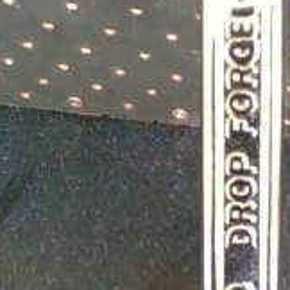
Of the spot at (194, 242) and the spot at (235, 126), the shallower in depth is the spot at (235, 126).
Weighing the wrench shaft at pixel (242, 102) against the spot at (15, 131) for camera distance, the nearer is the wrench shaft at pixel (242, 102).
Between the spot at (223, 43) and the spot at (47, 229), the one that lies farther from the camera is the spot at (47, 229).
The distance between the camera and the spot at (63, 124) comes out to 12 inches.
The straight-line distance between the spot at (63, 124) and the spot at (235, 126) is 9 inches.
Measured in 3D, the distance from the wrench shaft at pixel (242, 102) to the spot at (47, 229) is 9 inches.
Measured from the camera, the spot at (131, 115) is 12 inches away.
